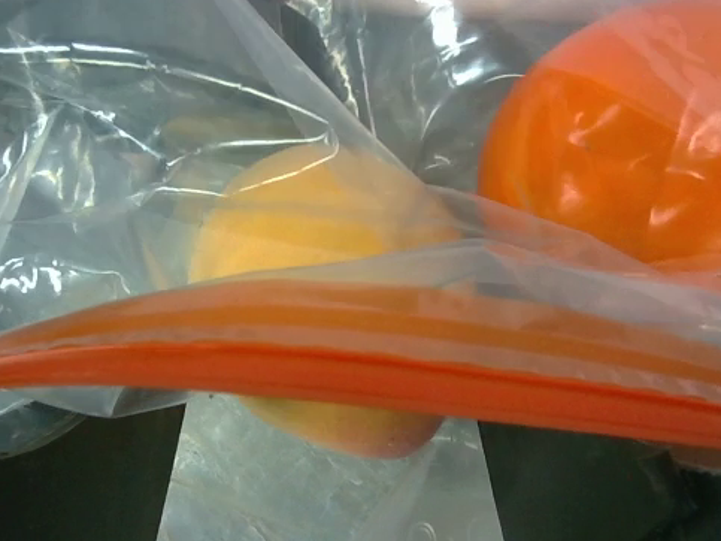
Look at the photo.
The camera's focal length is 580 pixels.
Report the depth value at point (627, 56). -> About 15.3 centimetres.
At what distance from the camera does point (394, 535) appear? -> About 20.3 centimetres.
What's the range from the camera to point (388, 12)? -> About 20.1 centimetres.
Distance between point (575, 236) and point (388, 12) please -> About 10.2 centimetres.
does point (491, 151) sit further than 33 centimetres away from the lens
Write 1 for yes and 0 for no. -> 0
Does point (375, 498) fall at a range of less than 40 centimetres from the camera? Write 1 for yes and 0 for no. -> 1
